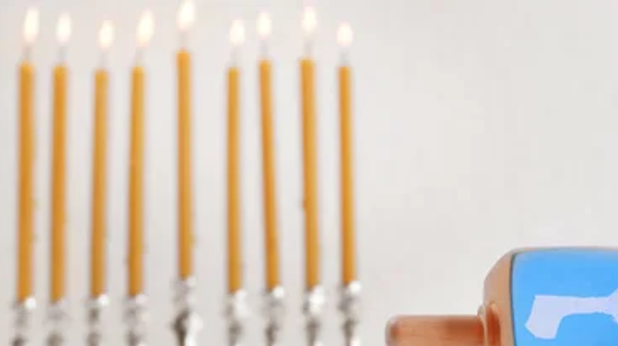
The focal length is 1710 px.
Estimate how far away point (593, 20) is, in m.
0.982
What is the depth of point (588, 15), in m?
0.985
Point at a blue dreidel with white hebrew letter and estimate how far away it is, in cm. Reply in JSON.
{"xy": [565, 321], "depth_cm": 42.2}
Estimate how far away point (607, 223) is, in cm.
95.3
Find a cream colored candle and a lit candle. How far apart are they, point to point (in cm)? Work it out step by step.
Cream colored candle: pixel (25, 162), depth ≈ 83.5 cm
Lit candle: pixel (61, 164), depth ≈ 84.2 cm
Offset across the image ≈ 1.6 cm
Depth offset = 84.2 - 83.5 = 0.7 cm
Distance = √(offset across the image² + depth offset²) = √(1.6² + 0.7²) = 1.7 cm
